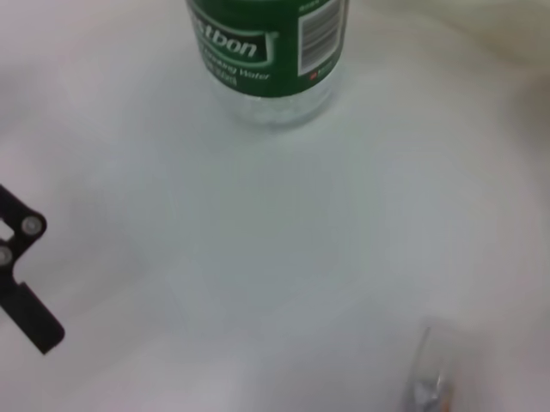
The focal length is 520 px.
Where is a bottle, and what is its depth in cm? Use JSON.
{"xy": [270, 51], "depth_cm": 17.9}
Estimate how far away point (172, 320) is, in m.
0.202
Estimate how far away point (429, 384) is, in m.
0.191
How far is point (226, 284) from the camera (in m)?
0.207
